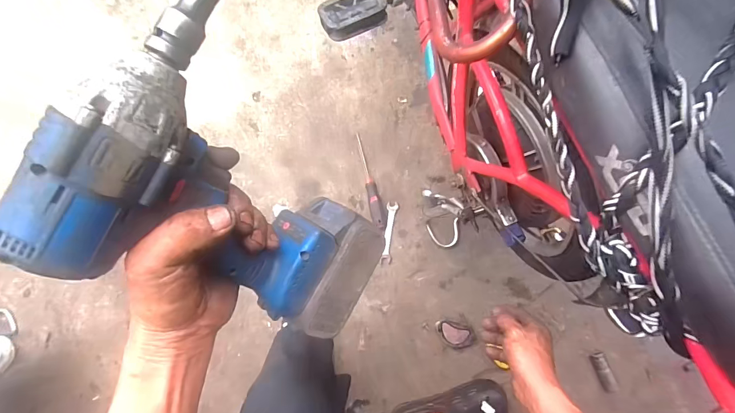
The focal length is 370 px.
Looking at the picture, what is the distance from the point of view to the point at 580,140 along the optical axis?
0.27 meters

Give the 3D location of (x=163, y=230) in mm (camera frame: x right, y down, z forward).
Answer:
(-116, 13, 209)

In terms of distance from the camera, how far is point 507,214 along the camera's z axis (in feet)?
1.77

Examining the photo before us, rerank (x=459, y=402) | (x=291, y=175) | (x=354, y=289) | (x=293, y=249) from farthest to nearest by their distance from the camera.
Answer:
(x=291, y=175) > (x=459, y=402) > (x=354, y=289) > (x=293, y=249)

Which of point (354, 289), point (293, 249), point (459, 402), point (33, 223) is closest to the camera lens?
point (33, 223)

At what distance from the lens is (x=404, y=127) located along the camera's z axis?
883mm

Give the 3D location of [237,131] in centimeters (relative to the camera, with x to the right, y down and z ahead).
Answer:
(-31.7, -18.3, 89.3)

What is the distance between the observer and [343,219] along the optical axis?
317 mm

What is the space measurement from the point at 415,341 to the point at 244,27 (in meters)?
0.86

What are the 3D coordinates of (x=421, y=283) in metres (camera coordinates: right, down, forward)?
(0.123, 0.175, 0.836)

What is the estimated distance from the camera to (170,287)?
215 mm

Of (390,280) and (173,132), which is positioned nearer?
(173,132)

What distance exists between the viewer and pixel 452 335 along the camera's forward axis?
80.4 cm

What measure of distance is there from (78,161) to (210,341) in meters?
0.15

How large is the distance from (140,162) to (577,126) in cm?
28.7

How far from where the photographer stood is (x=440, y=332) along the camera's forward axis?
82.3 cm

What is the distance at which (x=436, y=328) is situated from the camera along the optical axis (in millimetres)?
826

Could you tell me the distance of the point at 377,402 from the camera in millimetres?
825

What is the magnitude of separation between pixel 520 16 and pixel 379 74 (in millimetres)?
640

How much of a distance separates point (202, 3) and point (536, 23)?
241 mm

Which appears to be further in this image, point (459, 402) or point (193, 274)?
point (459, 402)

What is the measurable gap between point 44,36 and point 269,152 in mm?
686

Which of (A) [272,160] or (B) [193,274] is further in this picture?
(A) [272,160]
